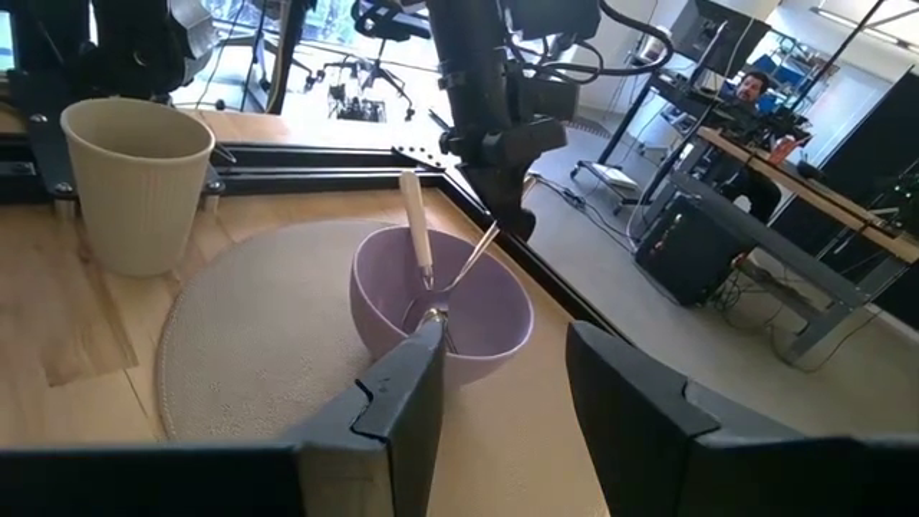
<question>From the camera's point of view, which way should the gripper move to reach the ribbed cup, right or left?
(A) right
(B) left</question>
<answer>B</answer>
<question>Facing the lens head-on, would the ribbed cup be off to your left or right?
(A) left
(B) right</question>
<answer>B</answer>
